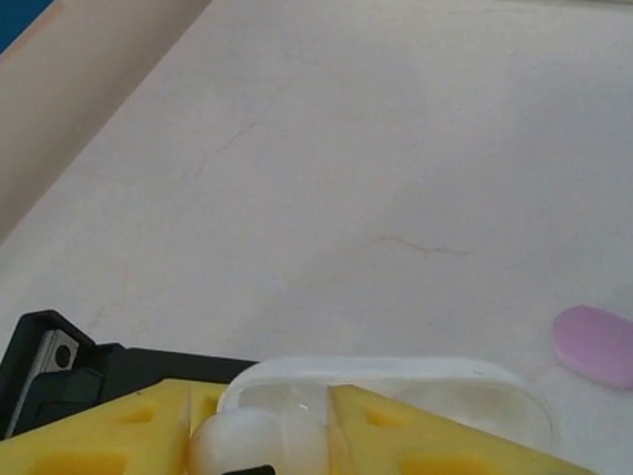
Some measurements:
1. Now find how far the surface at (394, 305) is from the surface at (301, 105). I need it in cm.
25.3 centimetres
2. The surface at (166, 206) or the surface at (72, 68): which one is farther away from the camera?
The surface at (72, 68)
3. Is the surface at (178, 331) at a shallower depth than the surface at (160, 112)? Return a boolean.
True
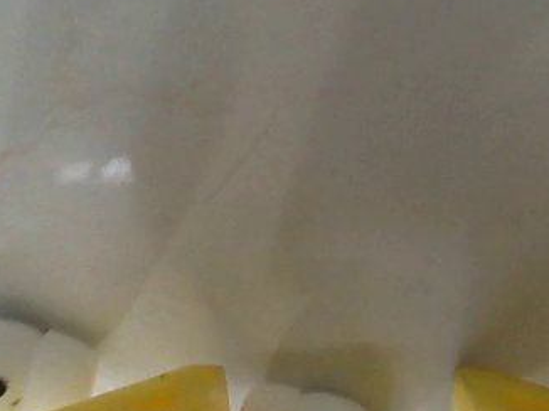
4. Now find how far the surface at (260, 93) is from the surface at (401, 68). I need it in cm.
1.5 centimetres
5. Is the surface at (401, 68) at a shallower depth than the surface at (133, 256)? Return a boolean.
True
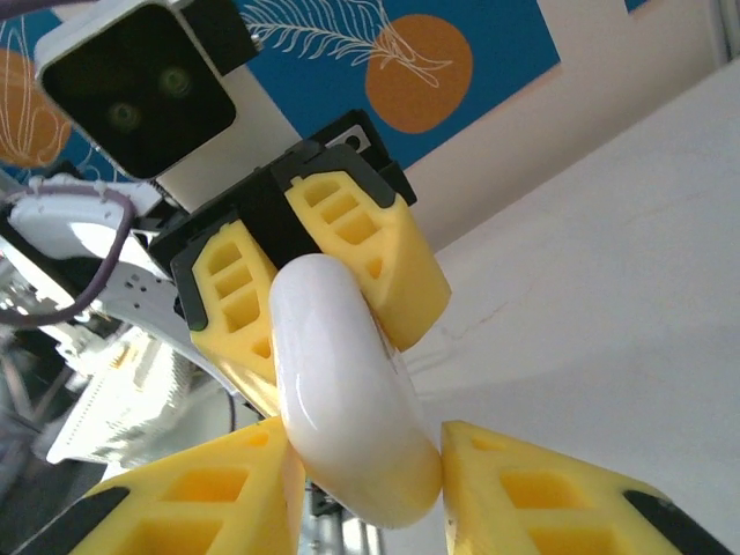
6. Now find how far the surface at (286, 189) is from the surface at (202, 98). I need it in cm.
3.7 centimetres
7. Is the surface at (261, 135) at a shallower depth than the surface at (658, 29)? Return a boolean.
True
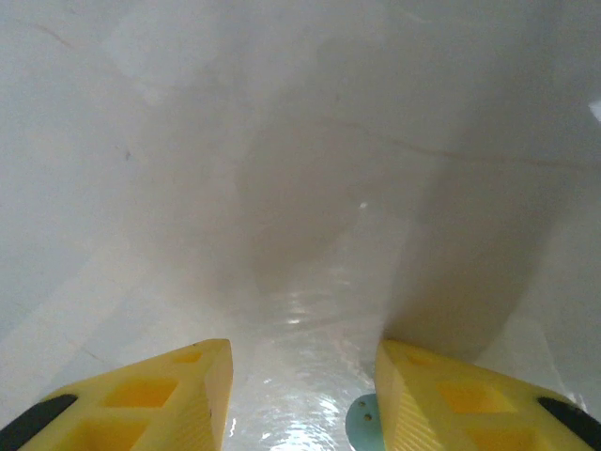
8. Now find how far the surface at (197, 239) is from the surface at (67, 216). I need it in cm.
3.9 centimetres
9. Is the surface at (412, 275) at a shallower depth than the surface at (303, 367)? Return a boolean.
True
